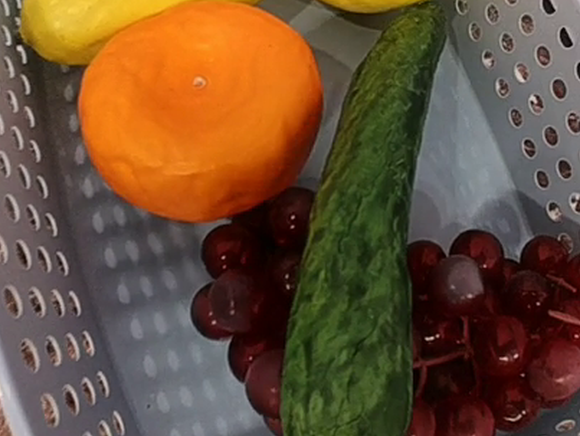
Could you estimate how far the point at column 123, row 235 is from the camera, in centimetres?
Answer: 18.9 centimetres
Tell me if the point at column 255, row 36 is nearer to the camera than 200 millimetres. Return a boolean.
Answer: true
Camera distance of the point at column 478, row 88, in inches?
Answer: 8.5 inches
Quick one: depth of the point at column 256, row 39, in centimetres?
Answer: 15.4 centimetres
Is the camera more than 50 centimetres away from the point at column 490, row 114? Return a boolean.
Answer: false
